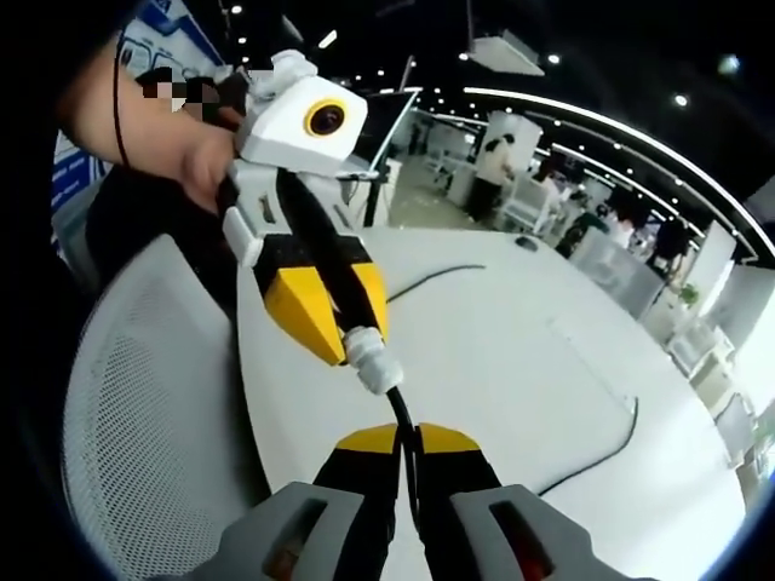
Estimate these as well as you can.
The gland has a depth from the camera of 11.2 cm.
To fit around the gland, the fingers should spread 1.8 cm.
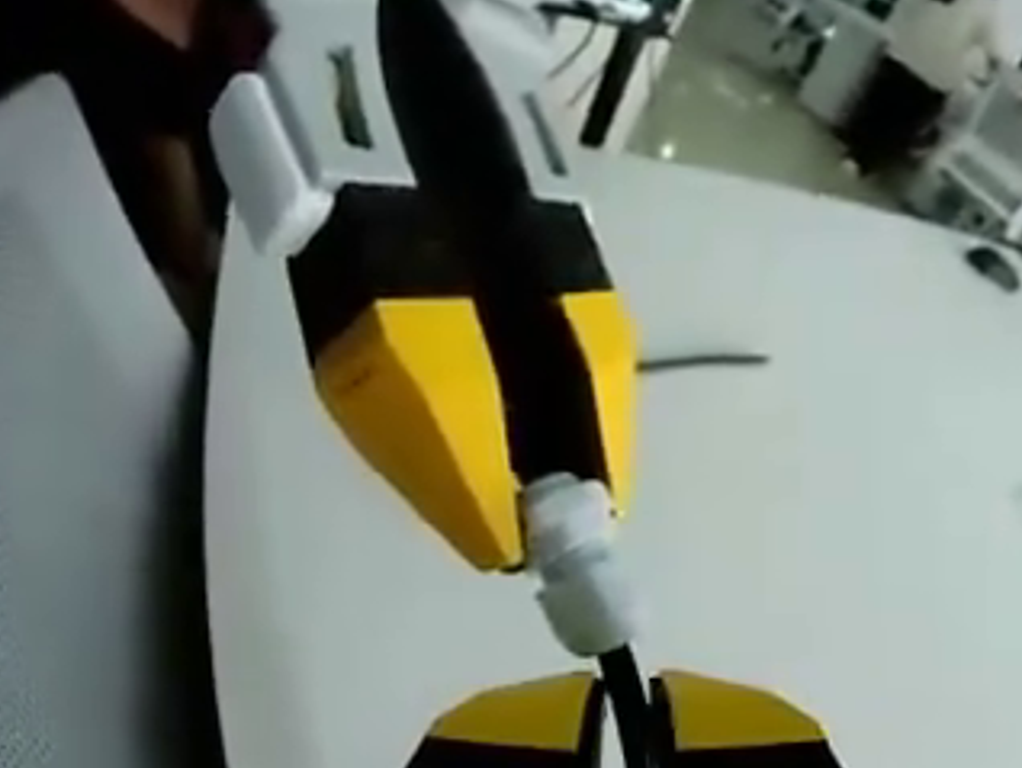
The gland has a depth from the camera of 10.9 cm.
